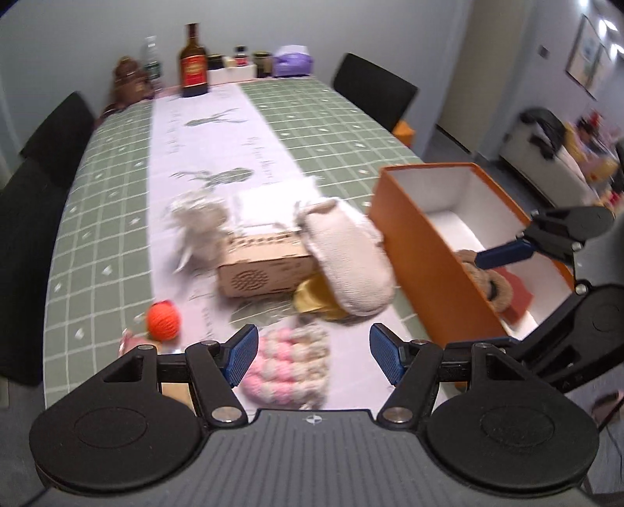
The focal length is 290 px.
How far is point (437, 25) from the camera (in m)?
1.00
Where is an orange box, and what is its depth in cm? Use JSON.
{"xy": [423, 250], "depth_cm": 33.8}
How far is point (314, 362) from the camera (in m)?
0.28
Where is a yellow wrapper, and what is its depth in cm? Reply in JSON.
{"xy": [312, 300], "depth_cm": 33.6}
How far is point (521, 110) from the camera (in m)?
1.81
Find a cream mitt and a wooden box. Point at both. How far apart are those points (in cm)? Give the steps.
Cream mitt: pixel (347, 261), depth ≈ 33.2 cm
Wooden box: pixel (261, 265), depth ≈ 31.0 cm
Offset in the image plane ≈ 9.5 cm
Depth offset = 33.2 − 31.0 = 2.2 cm
Total distance = √(offset in the image plane² + depth offset²) = √(9.5² + 2.2²) = 9.8 cm
